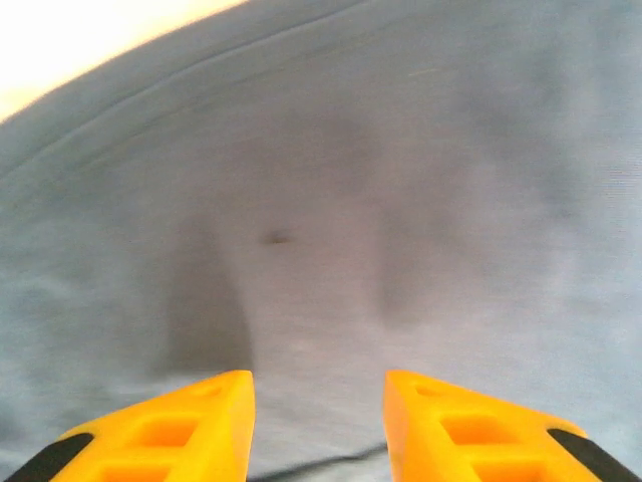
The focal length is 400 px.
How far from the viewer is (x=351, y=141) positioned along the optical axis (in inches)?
3.49

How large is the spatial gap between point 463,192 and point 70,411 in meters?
0.113

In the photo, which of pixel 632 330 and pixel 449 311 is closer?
pixel 449 311

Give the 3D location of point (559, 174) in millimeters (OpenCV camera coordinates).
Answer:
(66, -18, 105)

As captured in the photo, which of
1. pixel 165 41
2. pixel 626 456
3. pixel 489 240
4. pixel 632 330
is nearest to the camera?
pixel 165 41

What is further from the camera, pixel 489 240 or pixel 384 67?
pixel 489 240

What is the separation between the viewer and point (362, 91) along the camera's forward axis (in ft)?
0.280

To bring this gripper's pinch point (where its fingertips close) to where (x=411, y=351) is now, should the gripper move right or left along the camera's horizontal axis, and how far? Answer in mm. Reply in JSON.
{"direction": "right", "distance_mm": 28}

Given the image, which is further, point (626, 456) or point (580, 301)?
point (626, 456)

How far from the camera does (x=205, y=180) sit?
84 millimetres

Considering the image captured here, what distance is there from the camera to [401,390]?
7.9 centimetres

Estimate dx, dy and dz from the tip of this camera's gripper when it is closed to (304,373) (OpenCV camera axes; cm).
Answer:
(-0.4, 0.1, 1.7)

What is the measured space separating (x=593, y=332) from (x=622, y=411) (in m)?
0.049

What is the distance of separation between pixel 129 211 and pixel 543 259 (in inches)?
4.37

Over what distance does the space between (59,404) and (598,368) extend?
17.0 cm

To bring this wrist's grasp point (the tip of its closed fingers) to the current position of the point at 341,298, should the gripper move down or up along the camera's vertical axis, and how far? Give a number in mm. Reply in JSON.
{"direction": "up", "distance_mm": 20}

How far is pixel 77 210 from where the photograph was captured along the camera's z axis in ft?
0.265

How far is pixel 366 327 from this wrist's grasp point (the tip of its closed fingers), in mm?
24

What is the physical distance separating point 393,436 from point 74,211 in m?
0.083

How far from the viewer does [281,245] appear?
0.308ft

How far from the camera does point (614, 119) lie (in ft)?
0.337

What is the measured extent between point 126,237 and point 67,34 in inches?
1.55

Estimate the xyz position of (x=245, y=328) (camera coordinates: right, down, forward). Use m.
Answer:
(-0.018, 0.022, 0.100)

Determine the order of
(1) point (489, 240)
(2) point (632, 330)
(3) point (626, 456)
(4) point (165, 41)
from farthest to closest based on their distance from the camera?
(3) point (626, 456), (2) point (632, 330), (1) point (489, 240), (4) point (165, 41)

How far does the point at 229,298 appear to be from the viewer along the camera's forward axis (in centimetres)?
9.6

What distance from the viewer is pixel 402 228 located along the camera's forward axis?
0.100 metres

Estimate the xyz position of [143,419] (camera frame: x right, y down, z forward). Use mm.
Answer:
(-30, 31, 69)
